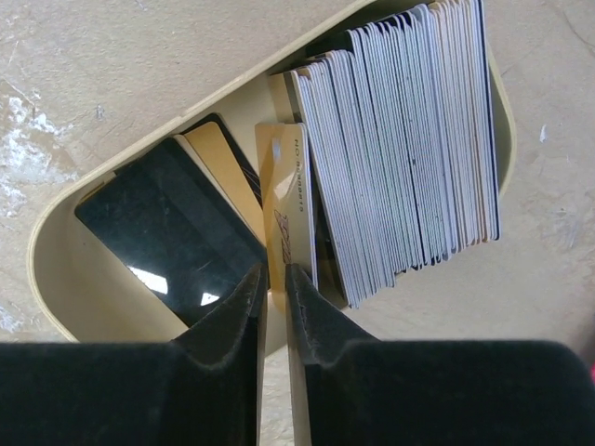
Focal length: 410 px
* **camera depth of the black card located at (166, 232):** 7.0 inches
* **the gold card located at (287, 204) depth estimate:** 6.2 inches
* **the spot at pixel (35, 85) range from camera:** 6.1 inches
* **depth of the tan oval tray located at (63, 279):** 6.1 inches
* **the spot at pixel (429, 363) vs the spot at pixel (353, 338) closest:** the spot at pixel (429, 363)
